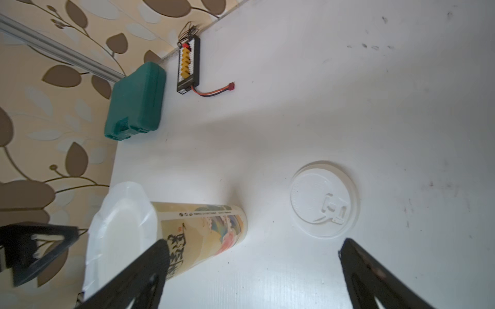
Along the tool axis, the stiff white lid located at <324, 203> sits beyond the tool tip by 116mm.
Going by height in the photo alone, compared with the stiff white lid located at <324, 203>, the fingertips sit lower.
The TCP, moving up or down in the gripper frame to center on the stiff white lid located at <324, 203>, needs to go 73mm down.
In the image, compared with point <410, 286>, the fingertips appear higher.
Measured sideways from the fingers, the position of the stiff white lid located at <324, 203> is 98mm right.
